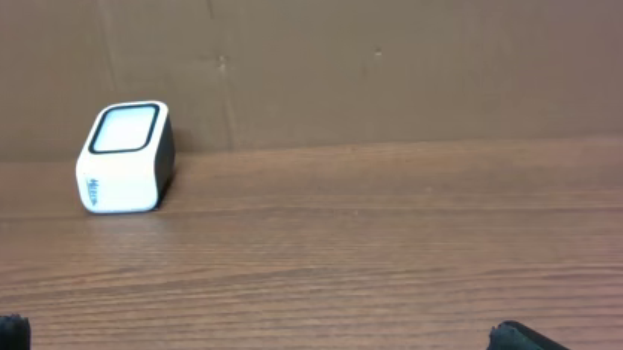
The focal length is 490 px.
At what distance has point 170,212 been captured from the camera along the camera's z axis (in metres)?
0.52

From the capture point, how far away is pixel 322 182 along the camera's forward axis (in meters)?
0.55

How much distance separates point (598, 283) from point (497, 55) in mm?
297

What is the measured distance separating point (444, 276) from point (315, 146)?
11.54 inches

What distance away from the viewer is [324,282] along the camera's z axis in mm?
398

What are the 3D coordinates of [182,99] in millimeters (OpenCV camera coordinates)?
(-173, -102, 631)

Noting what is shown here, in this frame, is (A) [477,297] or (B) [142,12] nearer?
(A) [477,297]

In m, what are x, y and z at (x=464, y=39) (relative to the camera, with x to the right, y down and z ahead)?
(0.175, -0.157, 0.578)

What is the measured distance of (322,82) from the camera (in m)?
0.61

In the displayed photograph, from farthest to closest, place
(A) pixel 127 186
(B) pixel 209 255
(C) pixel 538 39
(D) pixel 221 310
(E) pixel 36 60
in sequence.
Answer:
(E) pixel 36 60 > (C) pixel 538 39 > (A) pixel 127 186 > (B) pixel 209 255 > (D) pixel 221 310

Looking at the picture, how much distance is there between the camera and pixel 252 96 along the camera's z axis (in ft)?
2.05

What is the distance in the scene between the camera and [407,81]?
60.3 cm

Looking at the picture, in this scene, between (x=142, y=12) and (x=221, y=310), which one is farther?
(x=142, y=12)

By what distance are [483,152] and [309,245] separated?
26.7 cm

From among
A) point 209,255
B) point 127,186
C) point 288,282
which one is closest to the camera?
point 288,282

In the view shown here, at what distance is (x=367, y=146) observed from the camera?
634mm

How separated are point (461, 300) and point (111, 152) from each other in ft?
1.22

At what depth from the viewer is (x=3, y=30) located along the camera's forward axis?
0.60 meters

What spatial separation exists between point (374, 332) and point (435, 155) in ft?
0.99

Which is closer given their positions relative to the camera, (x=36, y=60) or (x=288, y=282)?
(x=288, y=282)

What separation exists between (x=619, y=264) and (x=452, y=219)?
130mm

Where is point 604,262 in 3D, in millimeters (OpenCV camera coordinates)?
(227, 69, 404)

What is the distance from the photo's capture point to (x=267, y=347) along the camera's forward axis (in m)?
0.34
